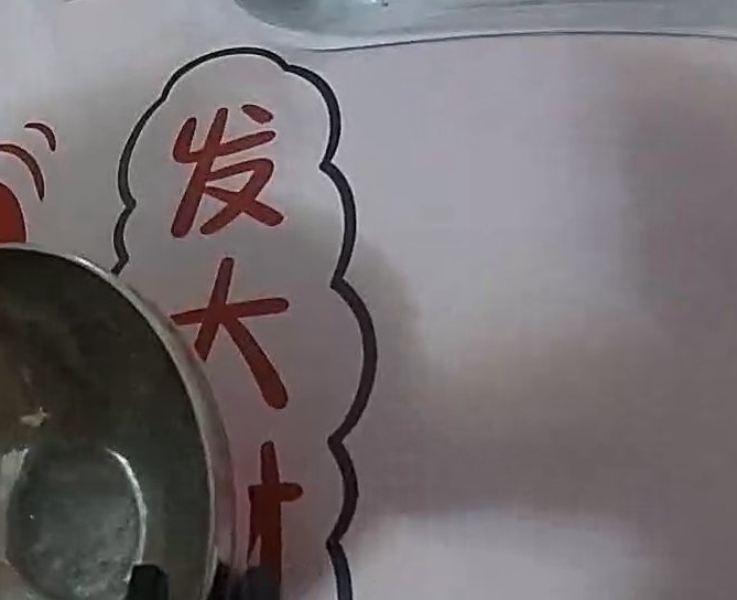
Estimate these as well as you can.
Distance, point x=120, y=267 to point x=376, y=182? (Unit: cm)

8.6

Can you tell if point x=120, y=267 is more than 11 cm away from the camera?

Yes

Depth of point x=156, y=467 from the viewer? (Unit: cm)

14.9

quick q: point x=467, y=210 farther from cam than point x=587, y=593?

Yes

depth of point x=376, y=182
(Unit: cm)

20.6

Estimate the distance between the camera and point x=94, y=213. (Unit: cm)

21.8

From the camera, how far is point x=147, y=280? (Unit: cm)

20.4

